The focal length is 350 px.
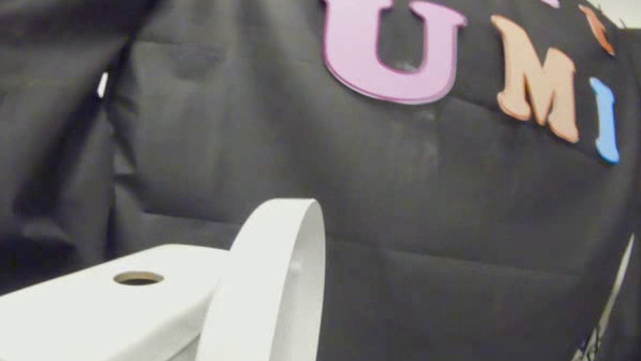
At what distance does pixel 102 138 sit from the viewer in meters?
0.502

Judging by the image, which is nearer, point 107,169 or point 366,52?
point 107,169

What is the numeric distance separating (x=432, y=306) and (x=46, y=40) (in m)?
0.835

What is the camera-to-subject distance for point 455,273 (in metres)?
0.661

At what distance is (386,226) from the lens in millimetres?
640

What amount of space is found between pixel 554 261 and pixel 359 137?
0.583m

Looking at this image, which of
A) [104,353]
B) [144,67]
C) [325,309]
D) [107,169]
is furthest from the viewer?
[325,309]

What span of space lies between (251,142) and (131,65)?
0.921 ft

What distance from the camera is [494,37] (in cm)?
67.2

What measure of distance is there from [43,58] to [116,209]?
0.320 metres

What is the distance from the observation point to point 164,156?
0.561 meters

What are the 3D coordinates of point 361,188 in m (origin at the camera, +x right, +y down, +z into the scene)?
(0.075, 0.014, 0.635)

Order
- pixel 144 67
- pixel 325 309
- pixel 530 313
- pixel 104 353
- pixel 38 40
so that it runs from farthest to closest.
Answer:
pixel 530 313 → pixel 325 309 → pixel 144 67 → pixel 38 40 → pixel 104 353

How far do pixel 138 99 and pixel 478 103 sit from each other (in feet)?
2.110

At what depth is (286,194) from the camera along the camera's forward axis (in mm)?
617

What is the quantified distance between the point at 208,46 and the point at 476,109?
533mm

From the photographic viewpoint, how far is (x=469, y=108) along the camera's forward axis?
2.185 feet

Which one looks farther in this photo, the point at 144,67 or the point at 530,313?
the point at 530,313

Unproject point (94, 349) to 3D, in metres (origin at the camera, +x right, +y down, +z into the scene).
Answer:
(-0.113, 0.093, 0.130)

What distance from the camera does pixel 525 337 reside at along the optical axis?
2.301 feet

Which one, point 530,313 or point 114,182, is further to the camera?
point 530,313

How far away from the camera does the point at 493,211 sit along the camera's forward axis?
67.6 cm

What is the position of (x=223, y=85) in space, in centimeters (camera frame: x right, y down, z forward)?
(-16.5, -20.2, 60.2)
